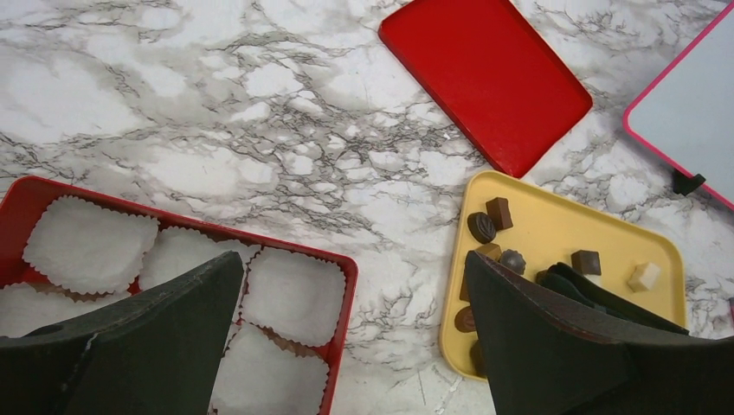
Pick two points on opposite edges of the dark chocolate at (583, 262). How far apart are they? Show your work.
True size ~ 3.0 cm
Endpoints: (572, 262), (600, 262)
Apparent size = 600 - 572 = 28 px
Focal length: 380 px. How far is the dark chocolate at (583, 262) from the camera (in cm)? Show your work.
Distance from the camera = focal length * true size / apparent size = 380 * 3.0 / 28 = 40.7 cm
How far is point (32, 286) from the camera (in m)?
0.265
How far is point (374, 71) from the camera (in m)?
0.431
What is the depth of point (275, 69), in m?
0.396
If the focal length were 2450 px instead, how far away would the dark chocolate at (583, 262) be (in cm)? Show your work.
Distance from the camera = focal length * true size / apparent size = 2450 * 3.0 / 28 = 262.5 cm
